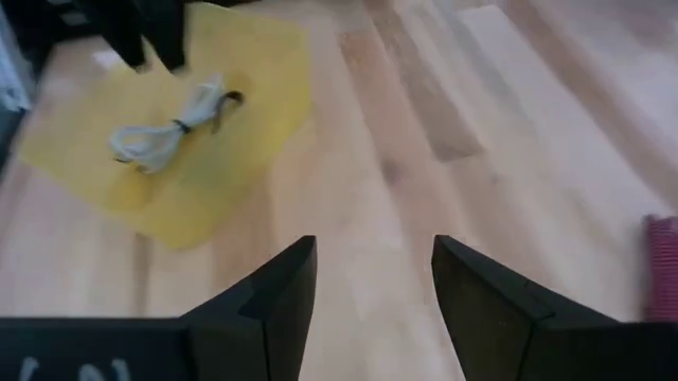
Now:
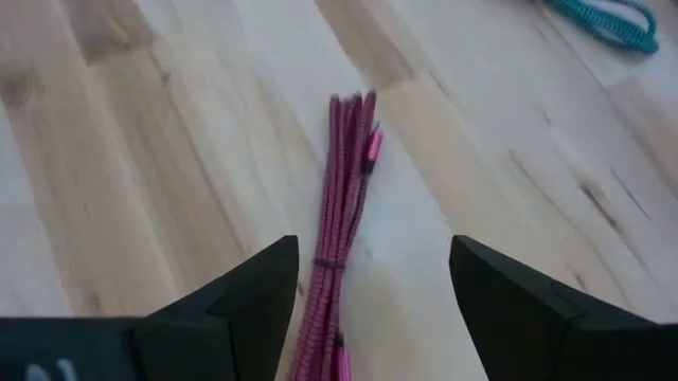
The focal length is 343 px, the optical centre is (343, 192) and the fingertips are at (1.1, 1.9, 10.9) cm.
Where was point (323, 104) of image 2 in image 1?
[632, 218]
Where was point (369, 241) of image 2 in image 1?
out of view
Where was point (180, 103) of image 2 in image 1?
[509, 199]
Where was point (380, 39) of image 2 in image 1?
out of view
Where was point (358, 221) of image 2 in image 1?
out of view
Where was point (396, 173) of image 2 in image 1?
out of view
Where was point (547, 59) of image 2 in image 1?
out of view
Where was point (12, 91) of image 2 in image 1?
[387, 173]
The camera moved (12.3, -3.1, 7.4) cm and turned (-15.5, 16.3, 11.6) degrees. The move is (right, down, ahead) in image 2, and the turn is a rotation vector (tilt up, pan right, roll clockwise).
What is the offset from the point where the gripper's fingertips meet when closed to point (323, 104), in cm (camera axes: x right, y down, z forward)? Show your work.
Match in image 1: (632, 218)
Lens distortion: small
With the camera's turn undone = (632, 218) rotated by (15.5, -16.3, -11.6) degrees = (492, 85)
Parallax in x = 492 - 323 = 169 px
Pixels from centre = 492 - 343 = 149 px
Depth = (focal length * move right - pixels from centre * move ahead) / parallax = (343 * 12.3 - 149 * 7.4) / 169 = (4218.9 - 1102.6) / 169 = 3116.3 / 169 = 18.4 cm
Right of the camera = (x - centre x) * depth / focal length = (323 - 343) * 18.4 / 343 = -1.1 cm
Down from the camera = (y - centre y) * depth / focal length = (104 - 192) * 18.4 / 343 = -4.7 cm
From the fingertips = (right, down, depth) - fingertips = (-1.1, -4.7, 18.4) - (1.1, 1.9, 10.9) = (-2.2, -6.6, 7.5) cm
Between the fingers? no
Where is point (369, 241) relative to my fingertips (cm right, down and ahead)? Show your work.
Match in image 1: out of view, so can't triangulate
Estimated depth: about 16.4 cm
Right of the camera = (x - centre x) * depth / focal length = (369 - 343) * 16.4 / 343 = 1.2 cm
Down from the camera = (y - centre y) * depth / focal length = (241 - 192) * 16.4 / 343 = 2.3 cm
From the fingertips = (right, down, depth) - fingertips = (1.2, 2.3, 16.4) - (1.1, 1.9, 10.9) = (0.1, 0.4, 5.5) cm
Between the fingers? no
